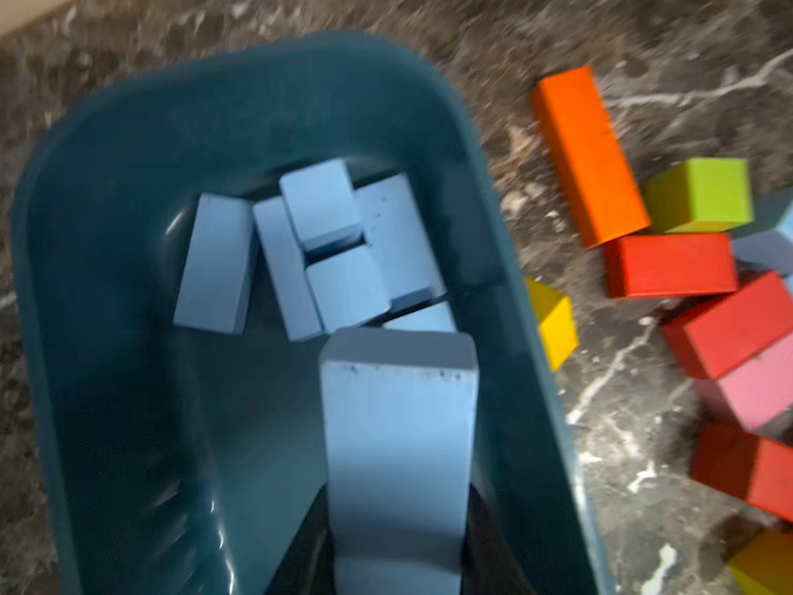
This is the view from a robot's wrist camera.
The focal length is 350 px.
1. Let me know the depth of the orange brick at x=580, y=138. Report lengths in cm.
18.7cm
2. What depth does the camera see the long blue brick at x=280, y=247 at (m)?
0.155m
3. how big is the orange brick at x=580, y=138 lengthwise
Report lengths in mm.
89mm
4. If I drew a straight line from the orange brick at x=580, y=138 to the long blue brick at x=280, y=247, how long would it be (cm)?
16.4cm
